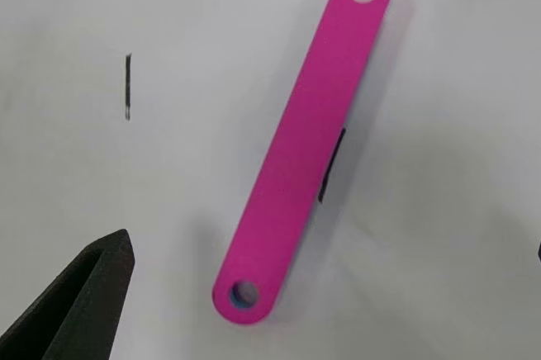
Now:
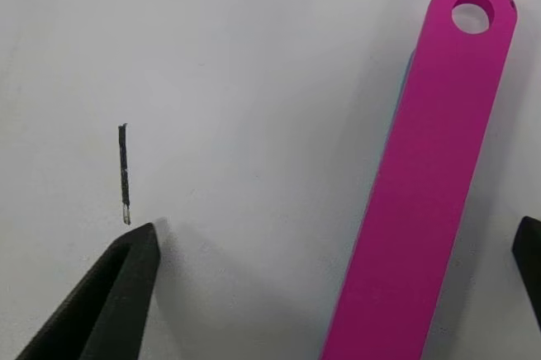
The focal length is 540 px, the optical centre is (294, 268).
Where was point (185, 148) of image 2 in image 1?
[170, 72]
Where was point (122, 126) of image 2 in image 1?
[128, 56]
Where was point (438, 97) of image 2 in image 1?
[336, 41]
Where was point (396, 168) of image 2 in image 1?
[306, 84]
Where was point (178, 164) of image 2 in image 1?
[164, 82]
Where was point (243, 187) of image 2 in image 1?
[207, 99]
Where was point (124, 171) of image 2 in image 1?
[127, 85]
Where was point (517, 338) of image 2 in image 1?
[385, 204]
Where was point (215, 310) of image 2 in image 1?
[183, 177]
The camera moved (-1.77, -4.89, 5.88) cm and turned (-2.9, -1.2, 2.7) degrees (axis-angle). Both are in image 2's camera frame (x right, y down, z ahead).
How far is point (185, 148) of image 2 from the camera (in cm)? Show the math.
Same point in image 1: (170, 72)
Lens distortion: small
With the camera's turn undone = (170, 72) rotated by (2.9, 1.2, -2.7) degrees = (170, 47)
Shift in y = 47 − 148 = -101 px
Pixels from centre = 47 − 268 = -221 px
Depth = (focal length × move down − pixels from centre × move ahead) ÷ shift = (540 × (-4.89) − (-221) × 5.88) ÷ (-101) = (-2640.6 − (-1299.48)) ÷ (-101) = -1341.12 ÷ (-101) = 13.3 cm
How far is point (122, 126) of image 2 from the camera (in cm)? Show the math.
Same point in image 1: (128, 56)
Lens distortion: small
With the camera's turn undone = (128, 56) rotated by (2.9, 1.2, -2.7) degrees = (126, 33)
Shift in y = 33 − 126 = -93 px
Pixels from centre = 33 − 268 = -235 px
Depth = (focal length × move down − pixels from centre × move ahead) ÷ shift = (540 × (-4.89) − (-235) × 5.88) ÷ (-93) = (-2640.6 − (-1381.8)) ÷ (-93) = -1258.8 ÷ (-93) = 13.5 cm
